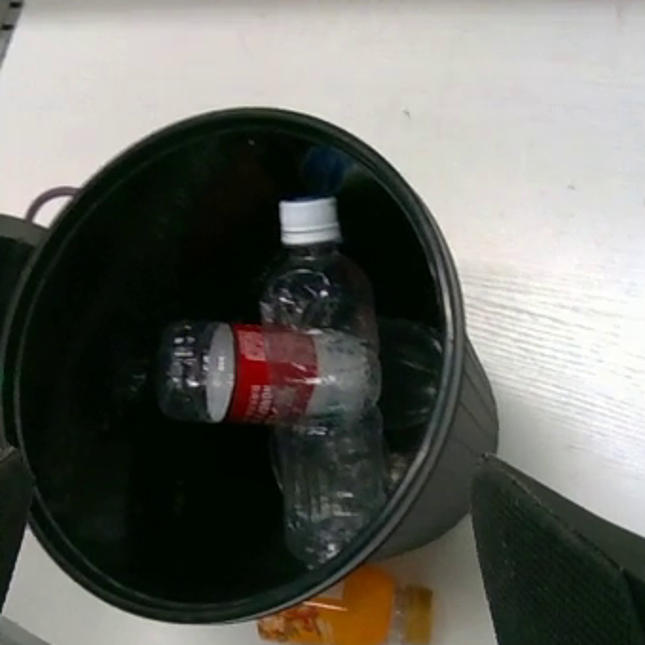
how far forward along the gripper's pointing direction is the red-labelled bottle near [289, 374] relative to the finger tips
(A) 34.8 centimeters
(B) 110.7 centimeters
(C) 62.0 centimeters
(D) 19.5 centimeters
D
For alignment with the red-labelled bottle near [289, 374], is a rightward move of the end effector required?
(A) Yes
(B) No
A
